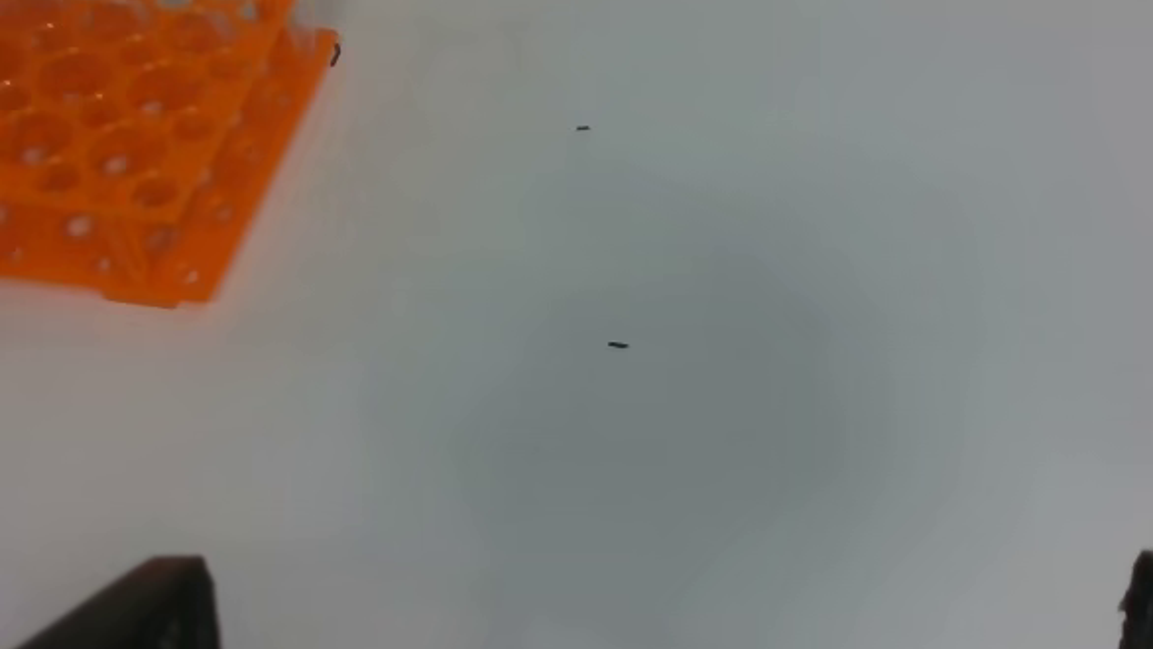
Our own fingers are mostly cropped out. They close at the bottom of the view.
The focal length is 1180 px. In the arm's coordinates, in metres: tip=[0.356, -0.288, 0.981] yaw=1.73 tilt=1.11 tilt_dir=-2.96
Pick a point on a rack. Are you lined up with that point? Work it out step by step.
Rack: pixel (138, 117)
Where the gripper would land if lowered straight down: below the image
Error right in the image: about -0.190 m
Error up in the image: about 0.293 m
Image right, in the arm's axes = (cos(yaw), sin(yaw)) = (cos(1.73), sin(1.73)) = (-0.159, 0.987)
Image up, in the arm's axes = (-sin(yaw), cos(yaw)) = (-0.987, -0.159)
Move = error right * image right + error up * image up = -0.190 * (-0.159, 0.987) + 0.293 * (-0.987, -0.159) = (-0.259, -0.234) m
Goal = tip + move = (0.356, -0.288) + (-0.259, -0.234) = (0.097, -0.522) m
Length of the move = sqrt((-0.259)^2 + (-0.234)^2) = 0.349 m
Lined up (within 0.02 m)? 0.349 >= 0.02, so no
